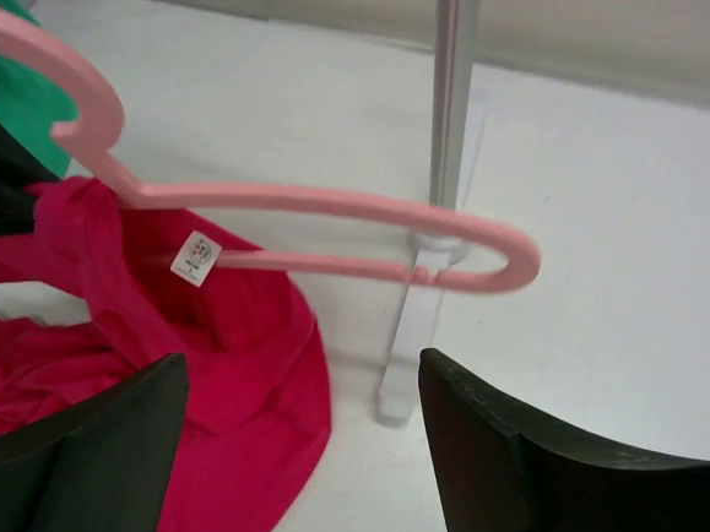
Someone directly in front of the camera, looking back at it, wants to face the red fabric at (245, 330). Should they turn right or left?
Answer:
right
In normalised coordinates running from -1 at the left edge to +1 at the right edge, is the label at (196, 258)'s horizontal coordinate positive or negative?
Answer:
negative
Suppose two grippers wait at opposite side edges of the image. Which one, right or left, has the longer reach to the label at (196, 258)?
Answer:
right
If you covered the right half of this photo with your hand, would most of the red fabric at (245, 330) still be visible?
Answer:
yes
